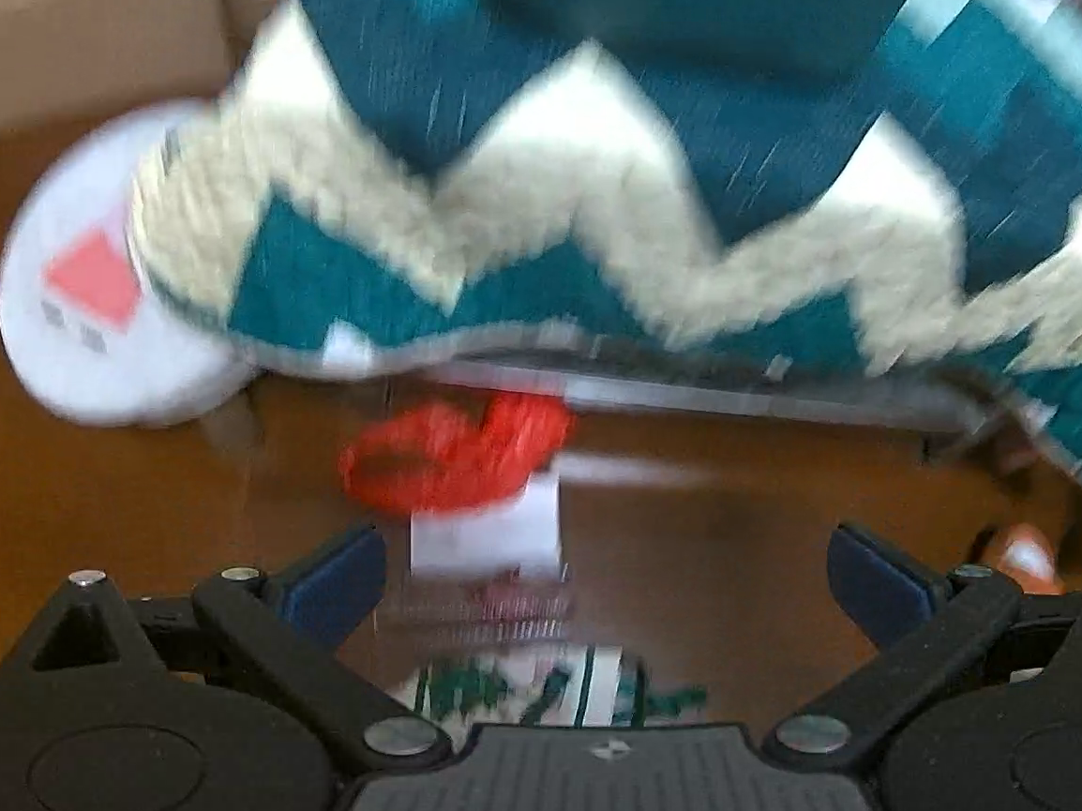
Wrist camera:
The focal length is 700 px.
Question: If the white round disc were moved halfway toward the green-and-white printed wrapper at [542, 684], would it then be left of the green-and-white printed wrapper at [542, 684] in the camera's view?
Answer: yes

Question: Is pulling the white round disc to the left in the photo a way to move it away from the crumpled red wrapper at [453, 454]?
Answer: yes

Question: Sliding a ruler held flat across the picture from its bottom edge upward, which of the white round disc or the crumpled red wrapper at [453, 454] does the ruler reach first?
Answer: the crumpled red wrapper

